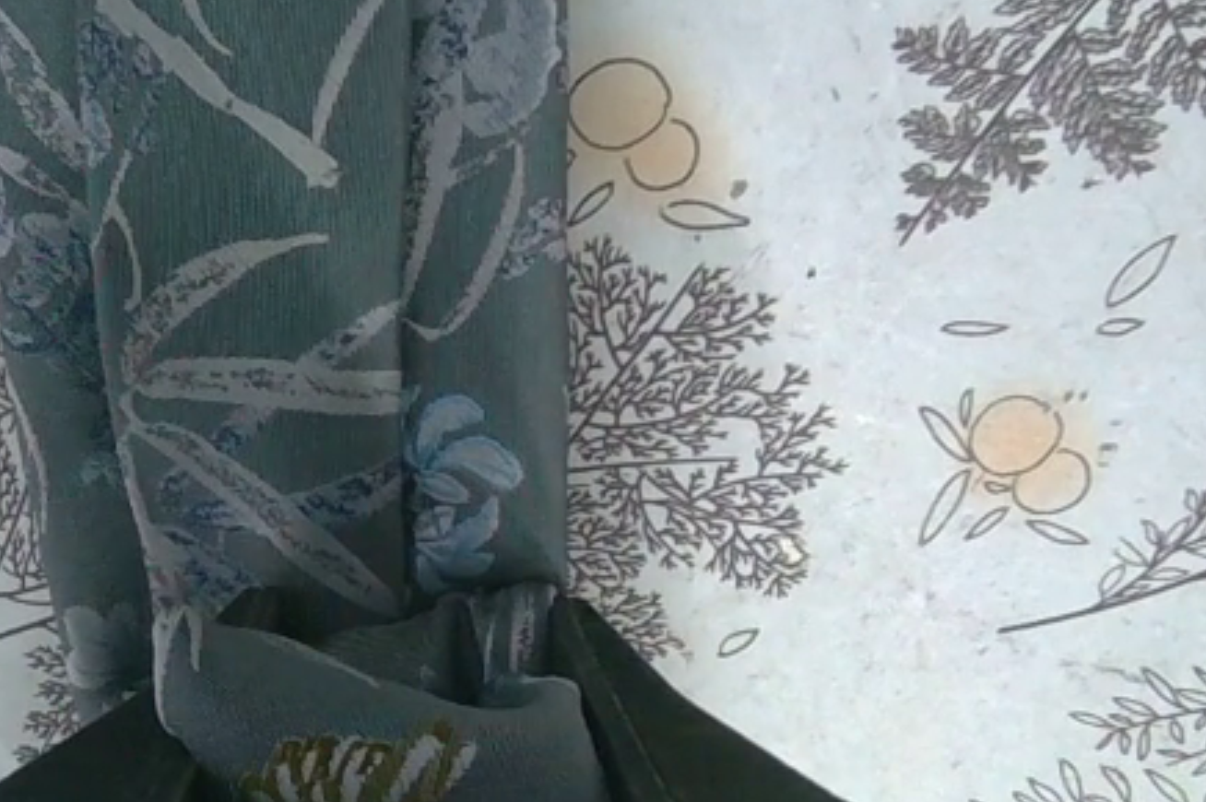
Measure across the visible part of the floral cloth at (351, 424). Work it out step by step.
Physical span ≈ 6.5 cm
Edge pixels: (33, 441), (566, 413)
Span in the image = √((566 − 33)² + (441 − 413)²) = 534 px
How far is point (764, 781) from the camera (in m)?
0.088
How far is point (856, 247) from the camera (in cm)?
13.3
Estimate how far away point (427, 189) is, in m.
0.129
